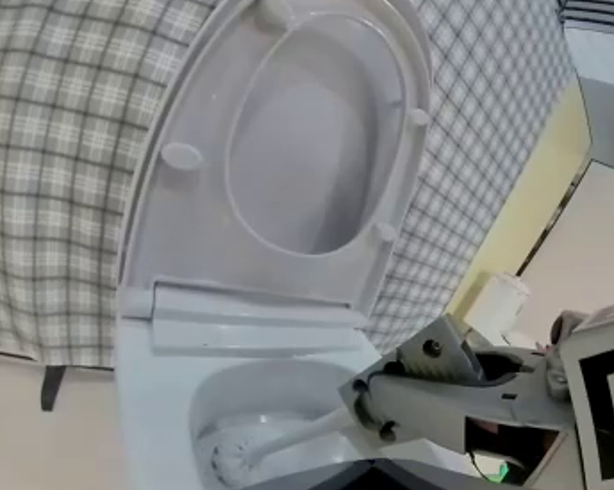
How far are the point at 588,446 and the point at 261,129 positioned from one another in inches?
16.35

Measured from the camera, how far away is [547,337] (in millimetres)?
1215

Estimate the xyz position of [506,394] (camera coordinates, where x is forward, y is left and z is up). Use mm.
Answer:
(92, -94, -67)

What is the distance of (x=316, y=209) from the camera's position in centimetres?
43.0

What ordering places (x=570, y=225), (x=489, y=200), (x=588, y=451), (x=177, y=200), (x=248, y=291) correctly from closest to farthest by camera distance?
(x=588, y=451) → (x=177, y=200) → (x=248, y=291) → (x=489, y=200) → (x=570, y=225)

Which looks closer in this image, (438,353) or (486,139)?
(438,353)

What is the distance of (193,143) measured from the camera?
0.909 ft

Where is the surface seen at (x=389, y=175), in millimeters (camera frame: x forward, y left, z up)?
(396, -119, 107)

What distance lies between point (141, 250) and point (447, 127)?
2.699 ft

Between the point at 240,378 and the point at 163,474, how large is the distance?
6.30 inches

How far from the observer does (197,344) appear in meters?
0.276

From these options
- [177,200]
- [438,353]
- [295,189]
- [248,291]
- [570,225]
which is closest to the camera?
[438,353]

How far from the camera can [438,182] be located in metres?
0.820

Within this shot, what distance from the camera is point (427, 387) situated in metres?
0.124

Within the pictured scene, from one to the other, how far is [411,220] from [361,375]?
0.754 metres

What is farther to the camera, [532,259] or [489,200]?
[532,259]

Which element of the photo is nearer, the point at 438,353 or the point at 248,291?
the point at 438,353

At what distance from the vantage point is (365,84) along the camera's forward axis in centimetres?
40.6

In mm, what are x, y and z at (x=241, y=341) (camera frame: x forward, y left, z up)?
(309, 81, -112)

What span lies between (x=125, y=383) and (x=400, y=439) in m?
0.237

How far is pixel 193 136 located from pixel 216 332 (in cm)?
21.2

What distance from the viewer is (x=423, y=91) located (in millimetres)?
385

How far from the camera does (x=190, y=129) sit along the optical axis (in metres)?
0.272
